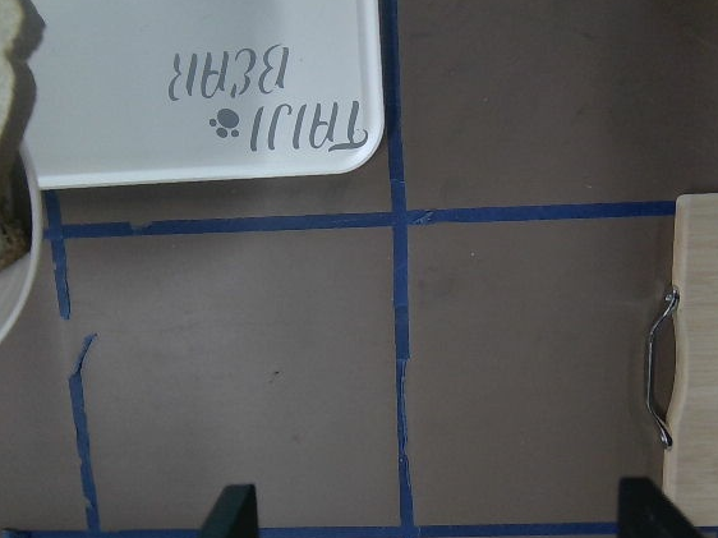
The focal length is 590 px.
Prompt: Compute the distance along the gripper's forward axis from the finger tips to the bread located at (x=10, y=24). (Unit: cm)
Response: around 9.1 cm

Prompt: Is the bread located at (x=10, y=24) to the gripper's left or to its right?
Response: left

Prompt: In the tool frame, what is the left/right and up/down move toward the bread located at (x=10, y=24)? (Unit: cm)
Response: left by 16.5 cm; up by 15.4 cm

